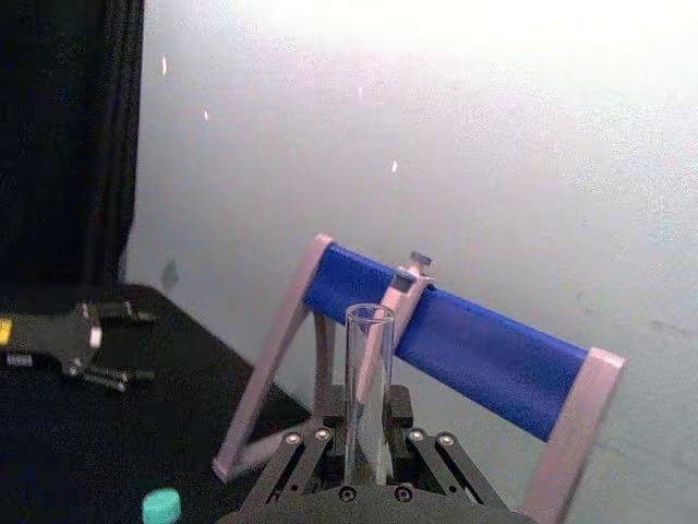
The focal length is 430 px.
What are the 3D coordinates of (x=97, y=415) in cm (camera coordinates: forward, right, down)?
(50.4, -29.5, 18.1)

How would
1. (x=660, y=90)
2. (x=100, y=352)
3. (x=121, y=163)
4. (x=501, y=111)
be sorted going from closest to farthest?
(x=660, y=90) < (x=501, y=111) < (x=100, y=352) < (x=121, y=163)

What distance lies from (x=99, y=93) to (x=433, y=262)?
80.0 cm

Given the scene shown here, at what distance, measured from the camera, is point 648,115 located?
347mm

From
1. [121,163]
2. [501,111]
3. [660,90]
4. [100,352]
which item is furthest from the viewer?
[121,163]

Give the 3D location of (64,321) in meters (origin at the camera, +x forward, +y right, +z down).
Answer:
(0.407, -0.269, 0.056)

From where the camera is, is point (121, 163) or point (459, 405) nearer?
point (459, 405)

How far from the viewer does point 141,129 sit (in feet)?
3.03

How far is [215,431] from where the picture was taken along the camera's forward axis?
1.727ft

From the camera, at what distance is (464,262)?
46.1cm

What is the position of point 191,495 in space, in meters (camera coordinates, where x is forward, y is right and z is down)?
(0.428, -0.156, 0.234)

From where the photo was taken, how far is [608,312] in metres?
0.37

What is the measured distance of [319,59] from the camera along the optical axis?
1.907 ft

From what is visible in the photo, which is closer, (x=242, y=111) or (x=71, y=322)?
(x=71, y=322)

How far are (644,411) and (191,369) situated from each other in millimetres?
566

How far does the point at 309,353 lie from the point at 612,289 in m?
0.39

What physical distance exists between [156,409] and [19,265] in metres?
0.57

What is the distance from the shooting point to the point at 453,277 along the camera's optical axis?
0.47 meters

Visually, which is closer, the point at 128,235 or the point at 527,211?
the point at 527,211

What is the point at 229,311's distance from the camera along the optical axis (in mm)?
744

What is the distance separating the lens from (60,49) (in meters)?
0.81

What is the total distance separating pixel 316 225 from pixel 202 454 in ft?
1.04

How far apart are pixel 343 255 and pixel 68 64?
762 mm
